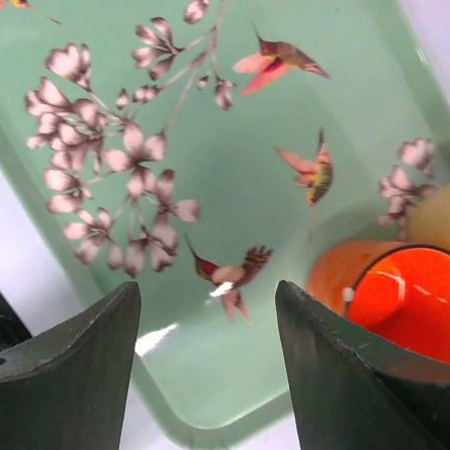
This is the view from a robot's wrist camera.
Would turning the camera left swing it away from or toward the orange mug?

away from

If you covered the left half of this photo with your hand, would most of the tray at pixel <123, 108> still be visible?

no

